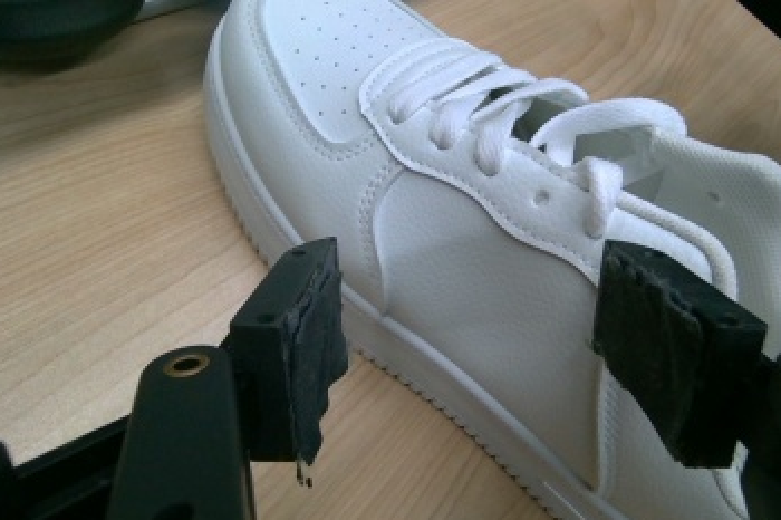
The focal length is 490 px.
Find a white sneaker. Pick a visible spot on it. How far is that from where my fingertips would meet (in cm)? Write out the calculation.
Where the fingertips would meet: pixel (465, 276), depth ≈ 11.2 cm
White sneaker: pixel (396, 146), depth ≈ 13.9 cm
Forward = object depth - fingertip depth = 13.9 - 11.2 = 2.7 cm
Right of the fingertips ≈ -1.7 cm
Down from the fingertips ≈ -3.7 cm
Total distance = √(forward² + right² + down²) = √(2.7² + (-1.7)² + (-3.7)²) = 4.9 cm
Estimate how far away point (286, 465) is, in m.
0.154
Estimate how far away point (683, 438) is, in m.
0.076
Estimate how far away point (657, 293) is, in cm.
8.1
